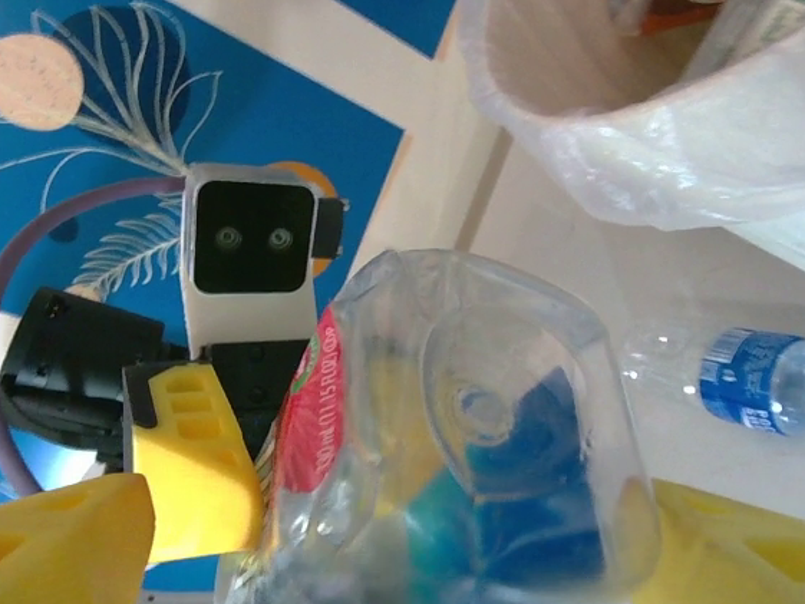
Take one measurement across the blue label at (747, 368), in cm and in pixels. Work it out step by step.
Real size ~ 5.9 cm
Edges: (737, 422), (755, 332)
Size in the image = sqrt((755 - 737)**2 + (422 - 332)**2) = 92 px
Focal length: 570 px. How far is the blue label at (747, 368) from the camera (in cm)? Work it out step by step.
Depth = focal length * real size / size in the image = 570 * 5.9 / 92 = 36.6 cm
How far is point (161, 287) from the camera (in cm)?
70.2
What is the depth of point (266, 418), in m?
0.205
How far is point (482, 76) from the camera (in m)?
0.257
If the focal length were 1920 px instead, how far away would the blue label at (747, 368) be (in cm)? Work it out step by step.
Depth = focal length * real size / size in the image = 1920 * 5.9 / 92 = 123.1 cm
